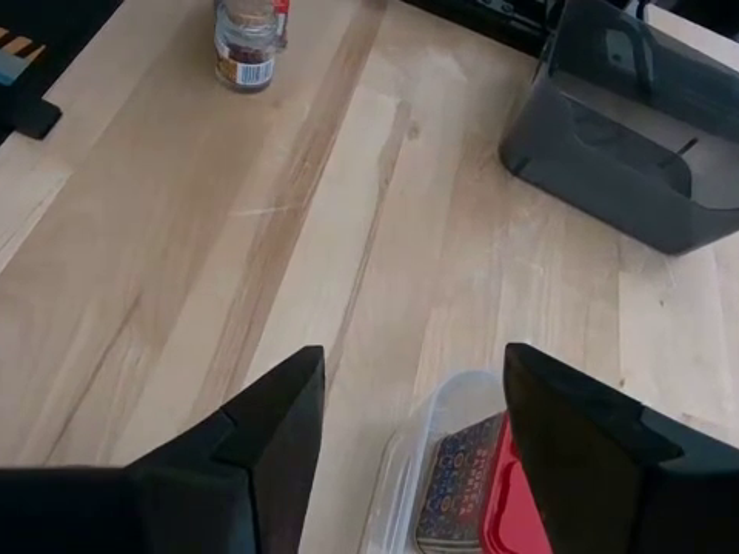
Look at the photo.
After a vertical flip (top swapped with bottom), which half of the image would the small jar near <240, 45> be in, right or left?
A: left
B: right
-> A
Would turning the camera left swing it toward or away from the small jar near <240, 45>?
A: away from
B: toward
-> B
